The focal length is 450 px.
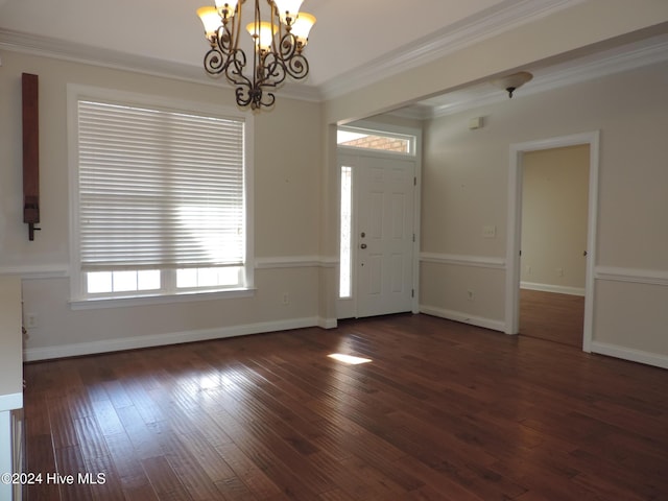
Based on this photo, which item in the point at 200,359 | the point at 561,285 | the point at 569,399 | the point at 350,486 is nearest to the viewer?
the point at 350,486

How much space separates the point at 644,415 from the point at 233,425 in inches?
108

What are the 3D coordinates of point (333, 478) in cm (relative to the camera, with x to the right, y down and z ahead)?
(0, 114, 227)

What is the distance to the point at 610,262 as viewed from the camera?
4.37 metres

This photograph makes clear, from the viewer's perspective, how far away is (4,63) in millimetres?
3732

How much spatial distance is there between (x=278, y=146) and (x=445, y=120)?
7.93 ft

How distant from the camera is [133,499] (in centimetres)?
208

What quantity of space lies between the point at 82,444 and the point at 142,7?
3472 millimetres

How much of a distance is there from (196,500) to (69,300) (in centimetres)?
272

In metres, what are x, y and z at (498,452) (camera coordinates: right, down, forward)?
(0.92, 1.13, 2.54)

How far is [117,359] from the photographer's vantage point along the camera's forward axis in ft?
13.4

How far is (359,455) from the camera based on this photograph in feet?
8.18

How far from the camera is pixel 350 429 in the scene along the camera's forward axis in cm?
280

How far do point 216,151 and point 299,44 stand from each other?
95.1 inches

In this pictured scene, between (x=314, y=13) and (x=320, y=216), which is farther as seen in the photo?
(x=320, y=216)

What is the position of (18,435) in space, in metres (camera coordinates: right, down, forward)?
(-1.14, 0.67, 1.63)

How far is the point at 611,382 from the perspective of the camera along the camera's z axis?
3674 mm

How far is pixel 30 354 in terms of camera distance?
12.9 ft

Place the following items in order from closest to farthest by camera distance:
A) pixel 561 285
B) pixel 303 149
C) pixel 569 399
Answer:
pixel 569 399, pixel 303 149, pixel 561 285

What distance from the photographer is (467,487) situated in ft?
7.22

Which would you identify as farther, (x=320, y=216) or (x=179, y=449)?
(x=320, y=216)

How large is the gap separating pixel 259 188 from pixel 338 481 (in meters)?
3.43

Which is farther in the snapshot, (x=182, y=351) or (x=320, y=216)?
(x=320, y=216)
